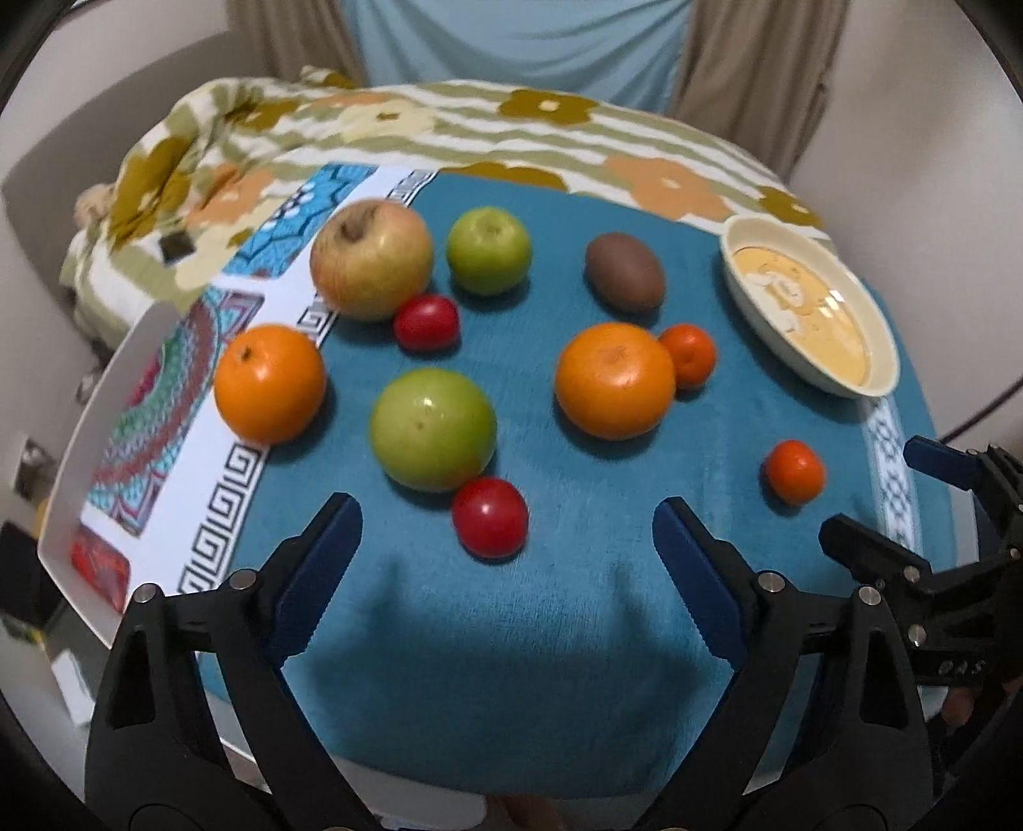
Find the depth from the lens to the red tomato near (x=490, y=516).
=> 14.8 cm
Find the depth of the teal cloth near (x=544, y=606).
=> 15.2 cm
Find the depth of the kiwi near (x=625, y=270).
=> 22.3 cm
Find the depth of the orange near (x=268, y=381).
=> 15.0 cm
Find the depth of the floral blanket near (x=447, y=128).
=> 79.8 cm
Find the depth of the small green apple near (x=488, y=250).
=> 20.8 cm
